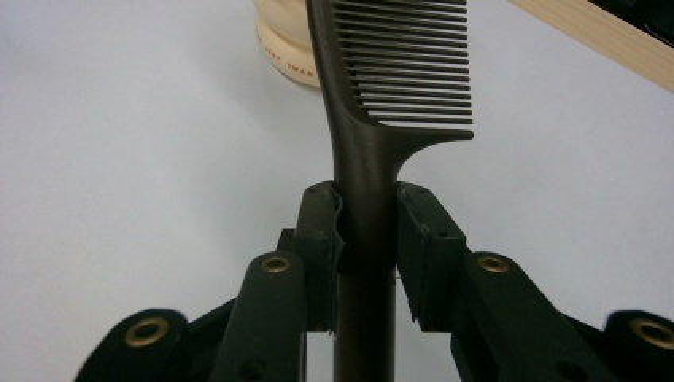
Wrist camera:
1. What depth does the camera see the black comb at pixel (x=398, y=72) at?
9.0 cm
2. What depth does the camera see point (x=606, y=43) at?
30.5 cm
3. What depth does the camera see point (x=161, y=327) at?
5.8 cm
